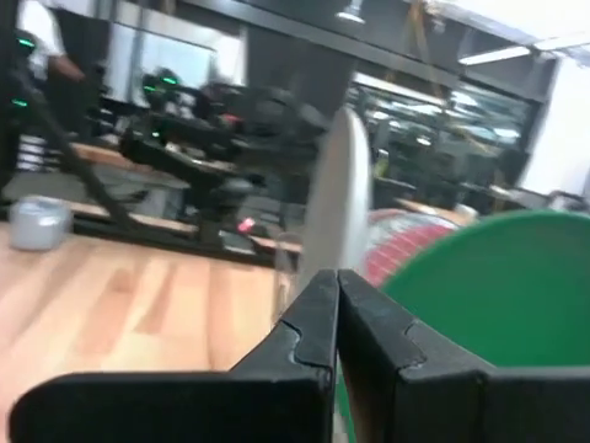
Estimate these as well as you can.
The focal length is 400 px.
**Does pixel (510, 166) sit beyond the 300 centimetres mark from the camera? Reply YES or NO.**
YES

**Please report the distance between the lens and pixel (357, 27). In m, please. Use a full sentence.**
Pixel (357, 27) is at a depth of 4.177 metres.

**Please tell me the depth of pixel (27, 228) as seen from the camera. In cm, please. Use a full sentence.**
Along the camera's viewing axis, pixel (27, 228) is 59.1 centimetres out.

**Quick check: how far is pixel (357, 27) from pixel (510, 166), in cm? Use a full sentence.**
The vector from pixel (357, 27) to pixel (510, 166) has a length of 231.0 centimetres.

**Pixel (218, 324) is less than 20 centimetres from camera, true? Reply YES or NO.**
NO

